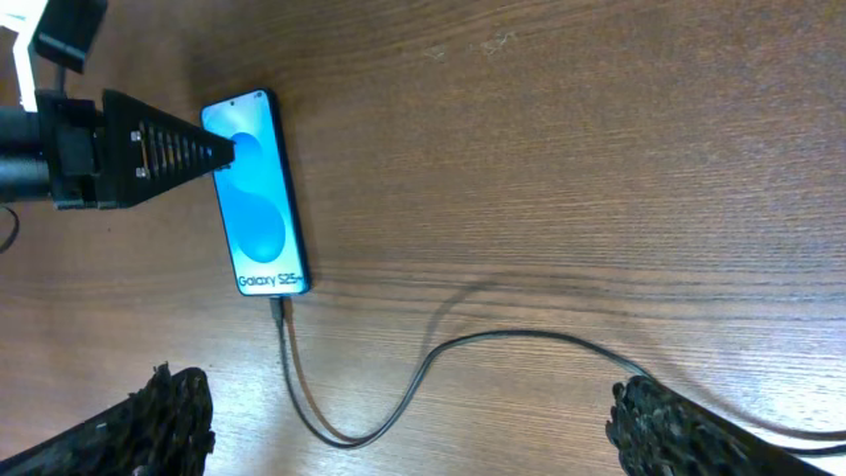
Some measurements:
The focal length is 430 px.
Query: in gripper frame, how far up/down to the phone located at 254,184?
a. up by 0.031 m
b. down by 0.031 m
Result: b. down by 0.031 m
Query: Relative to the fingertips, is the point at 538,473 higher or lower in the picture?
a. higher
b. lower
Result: b. lower
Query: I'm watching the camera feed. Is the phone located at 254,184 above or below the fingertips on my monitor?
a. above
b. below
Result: a. above
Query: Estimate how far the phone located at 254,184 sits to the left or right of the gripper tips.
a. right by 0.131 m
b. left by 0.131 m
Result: b. left by 0.131 m
